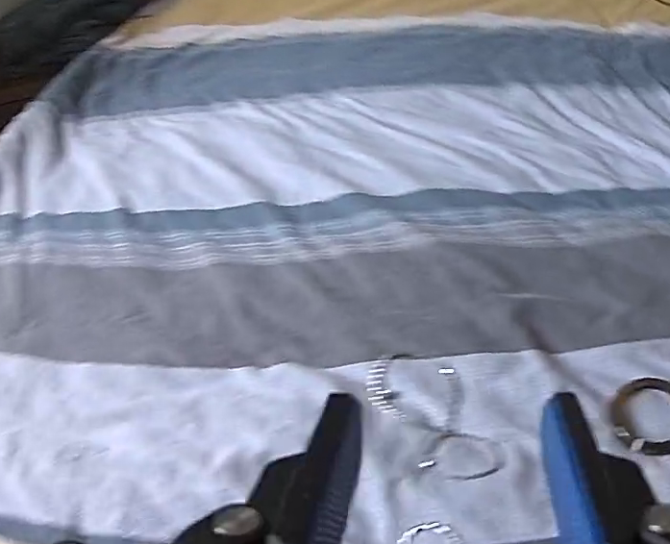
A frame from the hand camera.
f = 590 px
Along the viewing direction, how far away is point (172, 16)?
About 136.2cm

From the camera, how far is point (482, 311)?
About 53.7cm

does the camera sit more than 80cm from point (21, 375)
No

depth from camera for point (504, 287)
About 55.6cm

